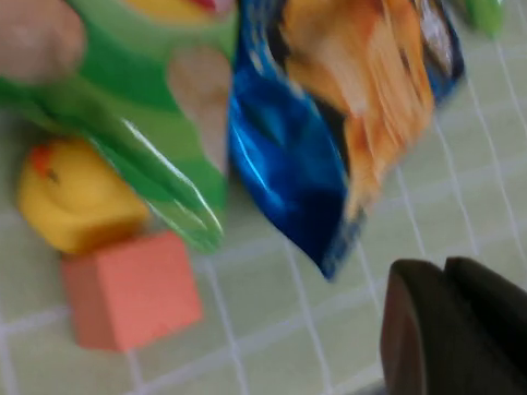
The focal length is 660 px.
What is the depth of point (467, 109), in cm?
43.5
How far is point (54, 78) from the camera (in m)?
0.21
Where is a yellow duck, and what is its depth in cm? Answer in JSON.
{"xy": [78, 195], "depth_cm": 23.6}
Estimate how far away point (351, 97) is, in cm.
26.3
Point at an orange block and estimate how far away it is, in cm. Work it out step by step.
Location: (130, 291)
Endpoints: (70, 309), (193, 278)
Apparent size = √((193 - 70)² + (309 - 278)²) = 127 px
Real size ≈ 4.9 cm
Distance from the camera = focal length × real size / apparent size = 660 × 4.9 / 127 = 25.5 cm
